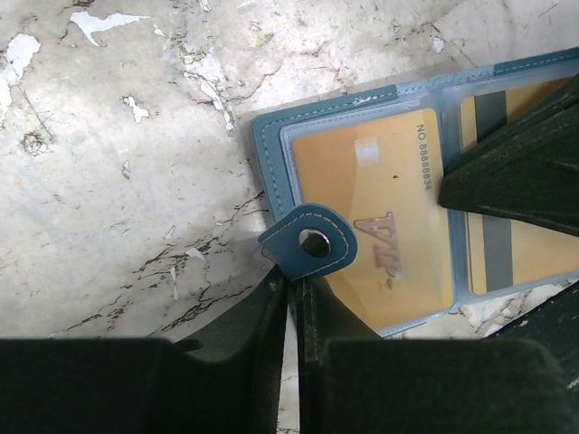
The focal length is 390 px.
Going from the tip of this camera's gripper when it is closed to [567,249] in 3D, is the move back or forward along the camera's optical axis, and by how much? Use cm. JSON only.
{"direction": "forward", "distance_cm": 2.2}

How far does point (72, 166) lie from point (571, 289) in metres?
0.27

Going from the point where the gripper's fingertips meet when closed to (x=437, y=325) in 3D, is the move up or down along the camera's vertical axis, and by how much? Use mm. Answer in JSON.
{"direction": "down", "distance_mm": 34}

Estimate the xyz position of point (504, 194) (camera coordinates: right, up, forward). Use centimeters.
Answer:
(7.7, 0.8, 13.5)

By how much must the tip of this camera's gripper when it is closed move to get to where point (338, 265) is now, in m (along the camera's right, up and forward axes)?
(0.013, 0.006, -0.030)

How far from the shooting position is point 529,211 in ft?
0.44

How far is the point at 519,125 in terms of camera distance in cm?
13.1

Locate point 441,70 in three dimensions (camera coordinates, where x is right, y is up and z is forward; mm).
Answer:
(67, 65, 168)

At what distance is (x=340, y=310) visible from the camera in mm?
94

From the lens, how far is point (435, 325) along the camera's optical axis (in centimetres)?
18.8

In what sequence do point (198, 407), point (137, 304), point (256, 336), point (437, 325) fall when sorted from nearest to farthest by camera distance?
point (198, 407) → point (256, 336) → point (137, 304) → point (437, 325)

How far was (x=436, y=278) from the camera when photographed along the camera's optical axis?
6.44 inches

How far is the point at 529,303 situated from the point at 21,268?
0.24 meters

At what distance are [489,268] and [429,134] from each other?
0.07 m

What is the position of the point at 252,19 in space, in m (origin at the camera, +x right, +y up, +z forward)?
(-0.012, 0.068, 0.135)

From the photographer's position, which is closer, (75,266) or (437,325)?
(75,266)

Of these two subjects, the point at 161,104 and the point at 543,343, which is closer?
the point at 161,104

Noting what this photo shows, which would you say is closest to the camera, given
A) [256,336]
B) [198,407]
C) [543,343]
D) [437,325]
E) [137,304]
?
[198,407]

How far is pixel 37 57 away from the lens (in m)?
0.12

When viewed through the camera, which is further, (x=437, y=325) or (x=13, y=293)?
(x=437, y=325)

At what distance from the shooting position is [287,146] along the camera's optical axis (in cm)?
13.7

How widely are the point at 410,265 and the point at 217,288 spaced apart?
0.254 feet

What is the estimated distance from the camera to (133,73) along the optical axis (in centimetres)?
12.4

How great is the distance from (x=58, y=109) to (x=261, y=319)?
8.7 cm

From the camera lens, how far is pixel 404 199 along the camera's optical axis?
149 mm

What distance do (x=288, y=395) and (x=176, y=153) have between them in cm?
10.1

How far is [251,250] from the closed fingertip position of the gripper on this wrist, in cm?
1.8
